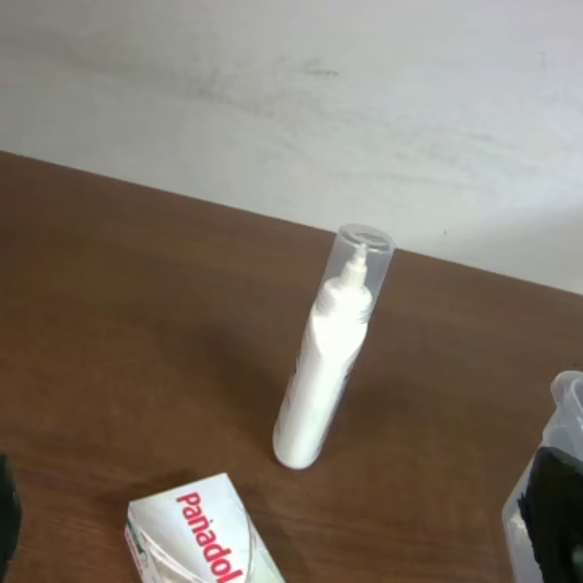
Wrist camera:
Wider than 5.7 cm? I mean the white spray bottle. nope
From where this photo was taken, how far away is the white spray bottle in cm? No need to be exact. Measured from the camera, the white spray bottle is 26 cm away.
